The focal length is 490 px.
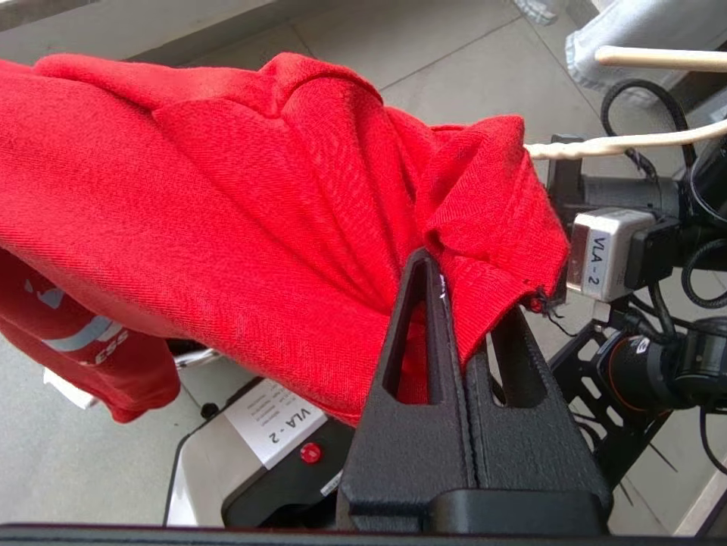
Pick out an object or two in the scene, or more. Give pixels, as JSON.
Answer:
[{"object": "red cloth", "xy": [223, 211]}]

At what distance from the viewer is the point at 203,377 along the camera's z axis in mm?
890

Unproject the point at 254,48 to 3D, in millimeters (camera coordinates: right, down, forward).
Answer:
(-232, -484, 1086)

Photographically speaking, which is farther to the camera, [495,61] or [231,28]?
[495,61]

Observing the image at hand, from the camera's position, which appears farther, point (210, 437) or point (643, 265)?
point (210, 437)

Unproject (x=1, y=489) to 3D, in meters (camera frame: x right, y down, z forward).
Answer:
(-0.548, 0.330, 0.787)

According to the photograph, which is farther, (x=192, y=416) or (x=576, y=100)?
(x=576, y=100)

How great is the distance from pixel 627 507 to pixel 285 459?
2.770 ft

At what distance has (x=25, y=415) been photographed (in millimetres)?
819

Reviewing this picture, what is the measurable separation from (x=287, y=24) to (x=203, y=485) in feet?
3.146

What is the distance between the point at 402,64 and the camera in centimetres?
117.7

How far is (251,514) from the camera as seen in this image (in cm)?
64.4

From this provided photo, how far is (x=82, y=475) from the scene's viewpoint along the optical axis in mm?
814

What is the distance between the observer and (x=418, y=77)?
117.9 centimetres

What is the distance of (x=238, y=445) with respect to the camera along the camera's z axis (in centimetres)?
65.4

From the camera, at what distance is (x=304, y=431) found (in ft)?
2.228

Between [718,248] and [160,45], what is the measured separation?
0.992 meters

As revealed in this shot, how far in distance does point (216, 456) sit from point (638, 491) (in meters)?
0.958
